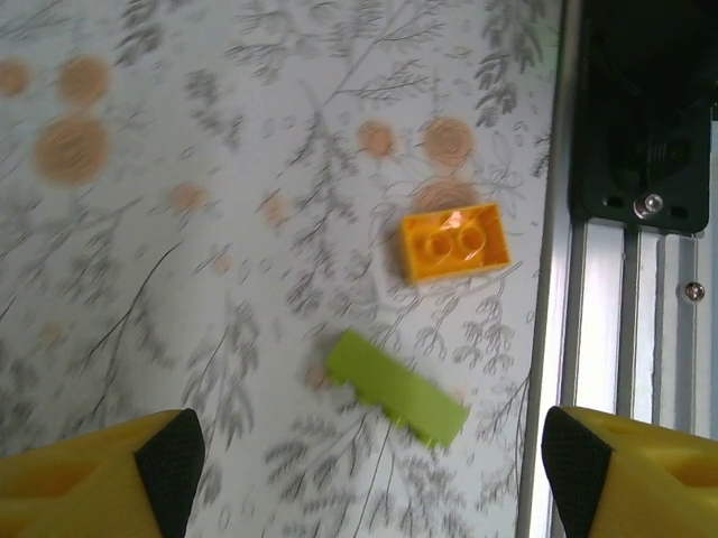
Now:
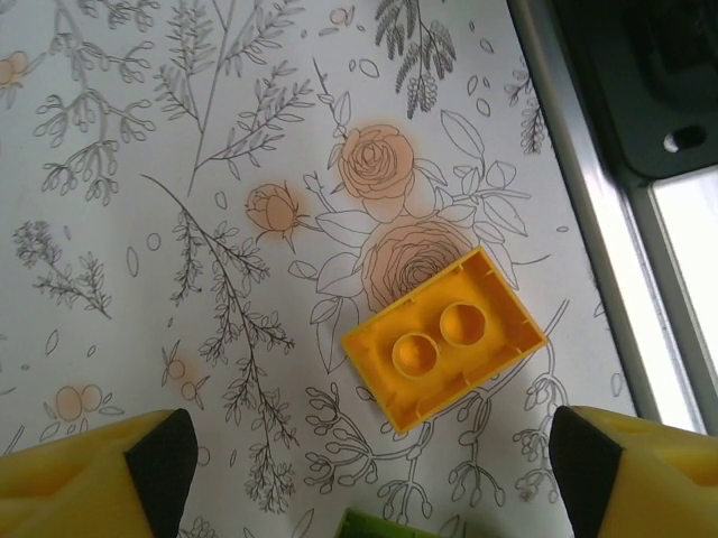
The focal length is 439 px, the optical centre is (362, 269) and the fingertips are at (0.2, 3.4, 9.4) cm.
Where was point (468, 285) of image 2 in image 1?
[480, 222]
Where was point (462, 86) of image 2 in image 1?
[512, 124]
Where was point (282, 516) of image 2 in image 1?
[303, 320]
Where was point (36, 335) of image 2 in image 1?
[177, 144]
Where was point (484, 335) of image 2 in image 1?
[475, 255]
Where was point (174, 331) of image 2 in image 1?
[279, 182]
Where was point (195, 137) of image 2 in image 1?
[343, 74]
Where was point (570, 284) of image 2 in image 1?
[527, 253]
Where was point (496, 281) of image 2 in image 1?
[497, 225]
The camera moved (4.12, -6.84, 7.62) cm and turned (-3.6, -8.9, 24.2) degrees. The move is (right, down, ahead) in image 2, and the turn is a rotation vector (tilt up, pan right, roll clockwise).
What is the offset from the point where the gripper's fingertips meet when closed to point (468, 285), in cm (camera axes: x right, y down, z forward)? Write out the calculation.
In image 1: (480, 222)
Lens distortion: small
With the camera's turn undone = (480, 222) rotated by (3.6, 8.9, -24.2) degrees = (518, 129)
Disparity in y = 129 - 285 = -156 px
Pixels from centre = 129 - 269 = -140 px
Depth = (focal length * move down - pixels from centre * move ahead) / disparity = (439 * (-6.84) - (-140) * 7.62) / (-156) = (-3002.76 - (-1066.8)) / (-156) = -1935.96 / (-156) = 12.4 cm
Right of the camera = (x - centre x) * depth / focal length = (468 - 362) * 12.4 / 439 = 3.0 cm
Down from the camera = (y - centre y) * depth / focal length = (285 - 269) * 12.4 / 439 = 0.5 cm
From the fingertips = (right, down, depth) - fingertips = (3.0, 0.5, 12.4) - (0.2, 3.4, 9.4) = (2.8, -2.9, 3.0) cm
Between the fingers? no
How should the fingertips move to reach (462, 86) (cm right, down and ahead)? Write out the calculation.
In image 1: (512, 124)
Lens distortion: small
With the camera's turn undone = (512, 124) rotated by (3.6, 8.9, -24.2) degrees = (509, 16)
Disparity in y = 16 - 86 = -70 px
Pixels from centre = 16 - 269 = -253 px
Depth = (focal length * move down - pixels from centre * move ahead) / disparity = (439 * (-6.84) - (-253) * 7.62) / (-70) = (-3002.76 - (-1927.86)) / (-70) = -1074.9 / (-70) = 15.4 cm
Right of the camera = (x - centre x) * depth / focal length = (462 - 362) * 15.4 / 439 = 3.5 cm
Down from the camera = (y - centre y) * depth / focal length = (86 - 269) * 15.4 / 439 = -6.4 cm
From the fingertips = (right, down, depth) - fingertips = (3.5, -6.4, 15.4) - (0.2, 3.4, 9.4) = (3.3, -9.8, 6.0) cm
Between the fingers? no
